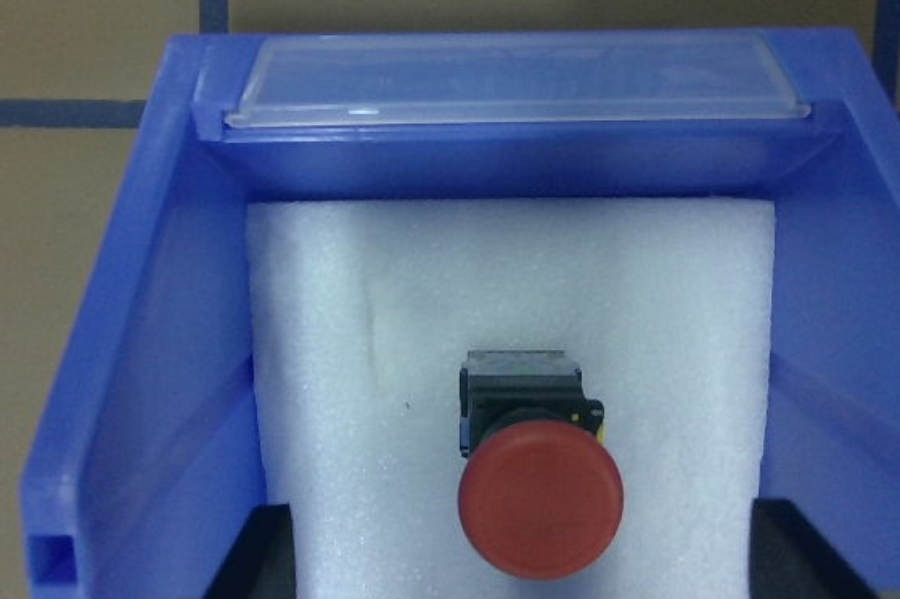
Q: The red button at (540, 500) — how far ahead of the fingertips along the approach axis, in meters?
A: about 0.01 m
